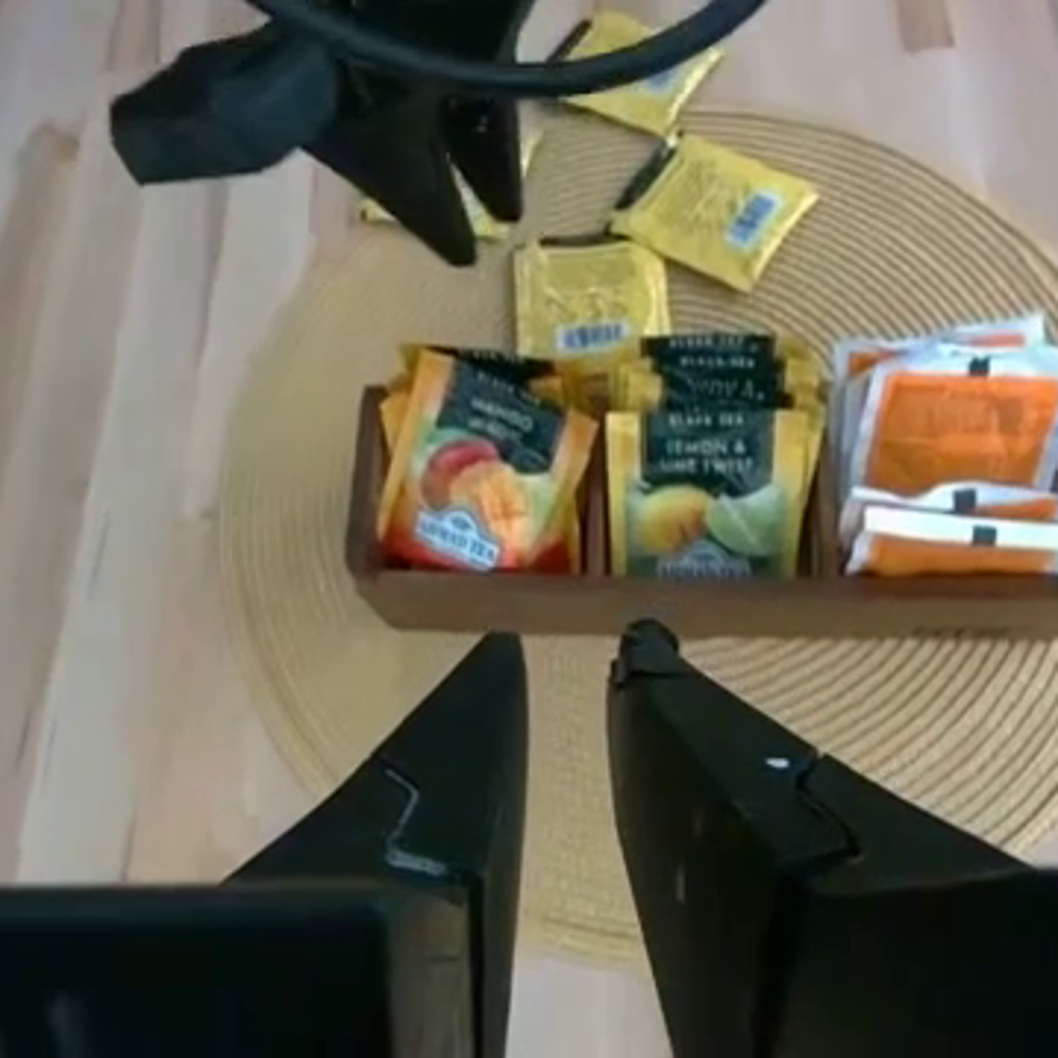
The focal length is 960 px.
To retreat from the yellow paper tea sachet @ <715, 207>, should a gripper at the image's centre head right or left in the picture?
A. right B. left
B
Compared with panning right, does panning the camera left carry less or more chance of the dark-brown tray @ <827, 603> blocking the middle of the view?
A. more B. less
B
